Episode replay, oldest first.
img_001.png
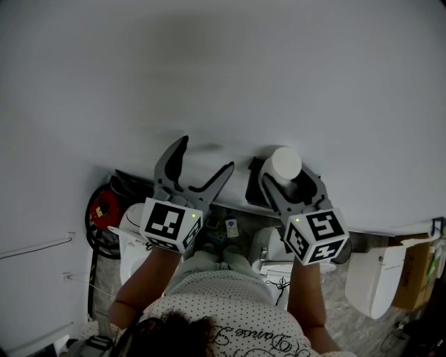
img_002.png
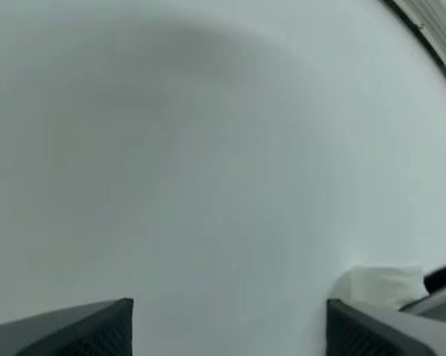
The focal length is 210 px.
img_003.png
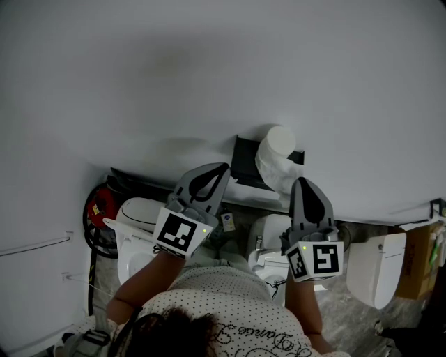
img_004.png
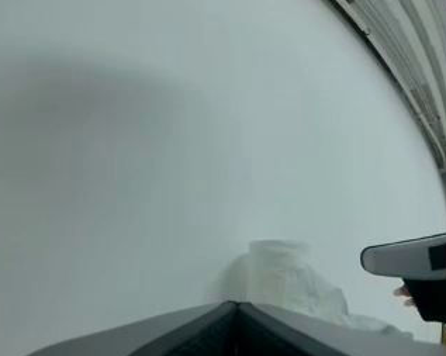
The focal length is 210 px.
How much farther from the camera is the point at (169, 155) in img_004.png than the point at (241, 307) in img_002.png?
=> 2.6 in
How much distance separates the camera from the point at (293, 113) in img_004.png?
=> around 13.4 in
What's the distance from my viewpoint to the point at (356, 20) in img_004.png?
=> around 37.9 in
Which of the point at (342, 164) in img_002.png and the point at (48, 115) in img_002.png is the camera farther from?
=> the point at (342, 164) in img_002.png
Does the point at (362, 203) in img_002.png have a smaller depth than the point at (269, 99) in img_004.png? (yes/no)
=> yes
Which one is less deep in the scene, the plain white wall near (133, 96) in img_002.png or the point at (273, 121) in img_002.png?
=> the plain white wall near (133, 96) in img_002.png
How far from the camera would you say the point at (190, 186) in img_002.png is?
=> around 5.9 in
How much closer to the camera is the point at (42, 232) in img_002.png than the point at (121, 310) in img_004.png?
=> 1.1 in
